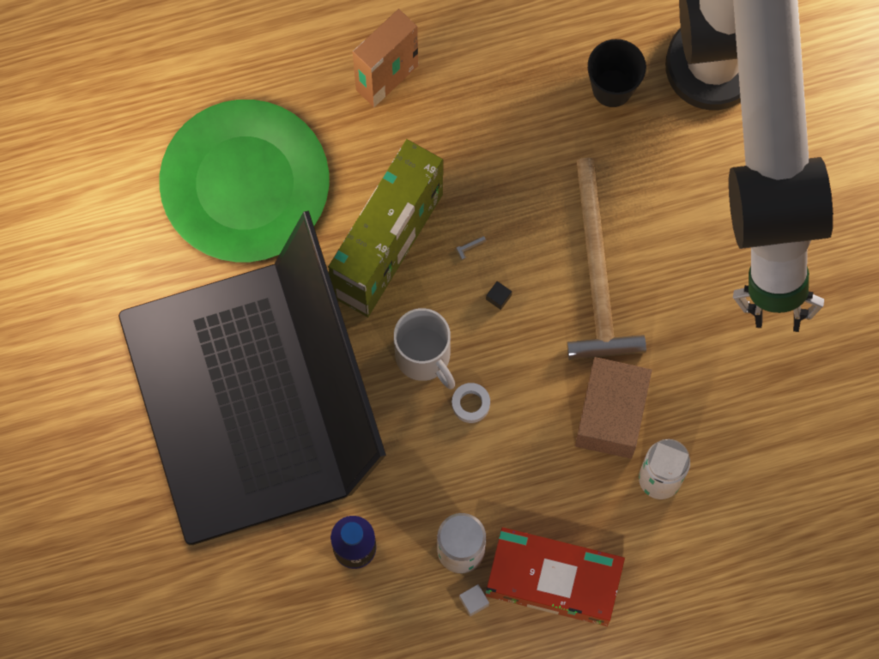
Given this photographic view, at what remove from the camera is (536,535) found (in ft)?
11.908

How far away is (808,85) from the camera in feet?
12.634

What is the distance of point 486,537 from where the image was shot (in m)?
3.692

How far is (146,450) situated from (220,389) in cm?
13.5

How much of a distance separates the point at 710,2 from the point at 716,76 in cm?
22.1

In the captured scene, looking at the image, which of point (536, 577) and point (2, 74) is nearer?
point (536, 577)

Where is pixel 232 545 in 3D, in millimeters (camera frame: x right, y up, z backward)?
(-291, -303, -3689)

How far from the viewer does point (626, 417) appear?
11.956 feet

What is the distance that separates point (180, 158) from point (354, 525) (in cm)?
62.5

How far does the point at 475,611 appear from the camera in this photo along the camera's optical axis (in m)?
3.645

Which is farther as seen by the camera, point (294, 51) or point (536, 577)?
point (294, 51)

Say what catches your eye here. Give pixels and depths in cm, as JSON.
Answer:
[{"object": "box", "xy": [387, 227], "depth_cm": 361.8}, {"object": "hex key", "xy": [469, 246], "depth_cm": 378.4}]

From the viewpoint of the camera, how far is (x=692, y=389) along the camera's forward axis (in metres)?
3.742

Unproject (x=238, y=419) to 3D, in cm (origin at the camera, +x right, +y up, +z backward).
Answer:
(-28.5, -12.7, -371.8)

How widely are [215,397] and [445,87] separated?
22.47 inches

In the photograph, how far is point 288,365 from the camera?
147.17 inches

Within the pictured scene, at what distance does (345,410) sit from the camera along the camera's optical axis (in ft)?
11.811
